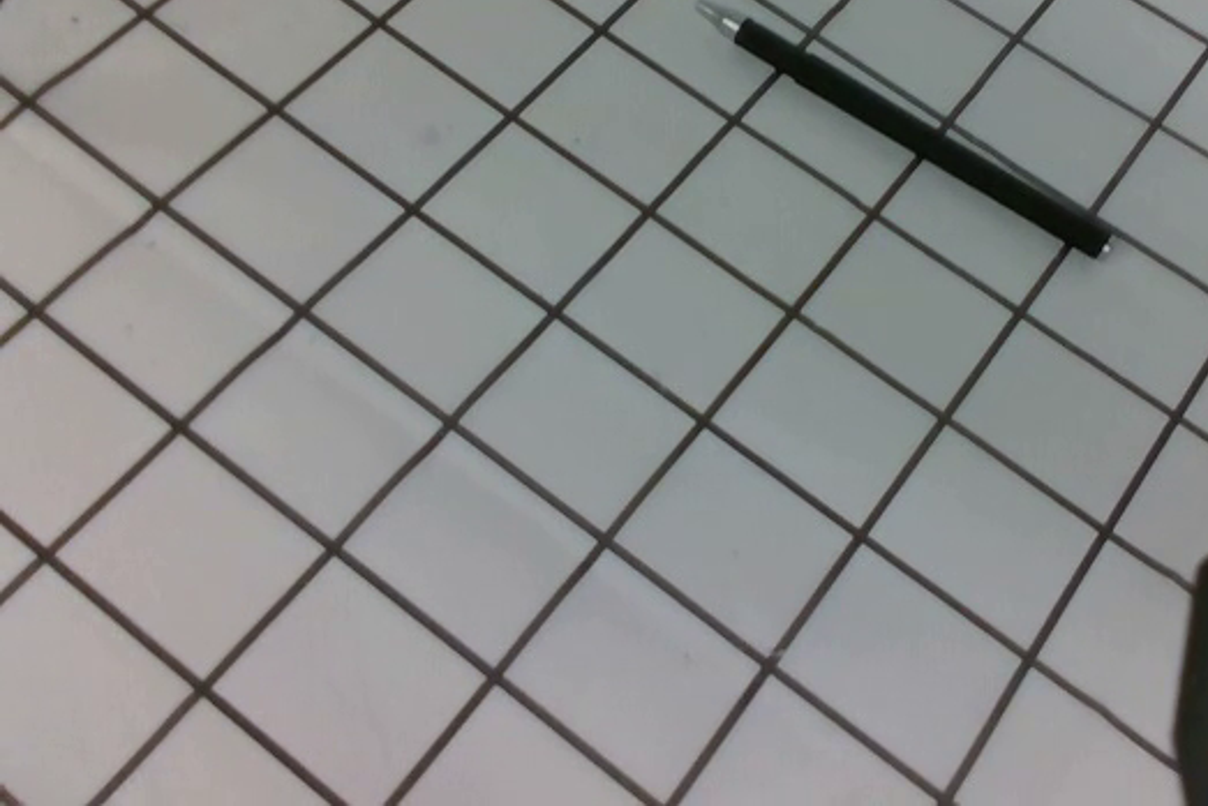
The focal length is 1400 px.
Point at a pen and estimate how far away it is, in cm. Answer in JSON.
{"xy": [1049, 211], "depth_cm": 40.7}
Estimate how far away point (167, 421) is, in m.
0.352
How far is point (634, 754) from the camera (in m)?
0.329
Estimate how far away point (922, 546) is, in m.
0.361
